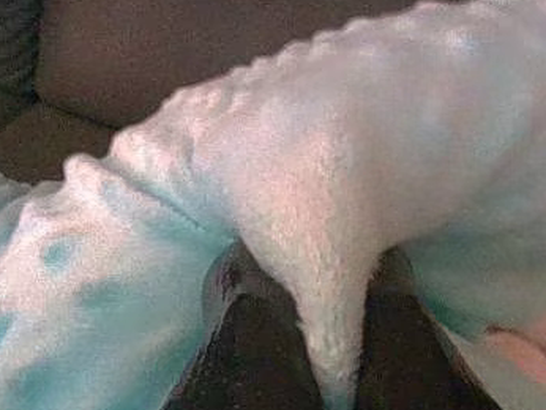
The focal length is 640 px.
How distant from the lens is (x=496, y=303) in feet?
0.43

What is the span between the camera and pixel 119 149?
5.38 inches

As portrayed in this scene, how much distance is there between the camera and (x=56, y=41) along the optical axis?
0.64 metres

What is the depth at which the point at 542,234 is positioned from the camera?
126 millimetres

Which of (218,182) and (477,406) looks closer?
(477,406)

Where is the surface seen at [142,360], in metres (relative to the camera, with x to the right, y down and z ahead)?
(-0.021, 0.025, 0.099)

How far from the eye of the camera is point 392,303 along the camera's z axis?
7.1 centimetres

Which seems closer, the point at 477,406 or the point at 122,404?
the point at 477,406

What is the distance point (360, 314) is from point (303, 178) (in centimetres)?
1.8

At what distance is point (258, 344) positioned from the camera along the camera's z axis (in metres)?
0.07

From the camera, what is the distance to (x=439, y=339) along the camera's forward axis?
0.07m

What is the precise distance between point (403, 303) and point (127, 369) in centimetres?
4.8

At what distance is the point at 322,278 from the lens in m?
0.07

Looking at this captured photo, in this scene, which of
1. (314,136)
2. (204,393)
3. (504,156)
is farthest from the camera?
(504,156)

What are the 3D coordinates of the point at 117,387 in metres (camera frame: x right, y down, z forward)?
(-0.024, 0.028, 0.096)

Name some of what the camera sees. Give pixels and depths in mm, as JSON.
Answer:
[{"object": "pillow", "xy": [404, 153], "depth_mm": 92}]

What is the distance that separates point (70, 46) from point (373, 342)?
2.067ft

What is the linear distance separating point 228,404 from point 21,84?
2.220 ft
